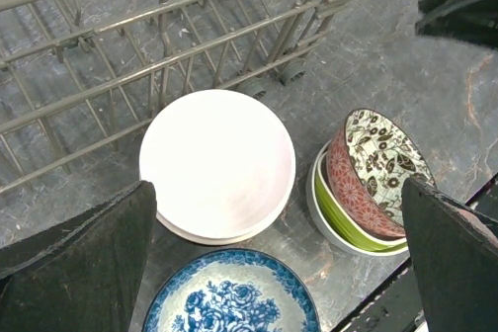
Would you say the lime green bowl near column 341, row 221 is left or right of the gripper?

Right.

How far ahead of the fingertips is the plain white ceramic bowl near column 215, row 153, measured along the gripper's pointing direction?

Roughly 10.6 cm.

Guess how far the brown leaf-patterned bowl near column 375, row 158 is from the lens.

Roughly 41.0 cm.

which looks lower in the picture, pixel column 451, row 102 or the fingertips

The fingertips.

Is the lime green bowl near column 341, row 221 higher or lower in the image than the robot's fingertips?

Lower.

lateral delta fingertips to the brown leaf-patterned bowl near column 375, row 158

9.3 cm to the right.

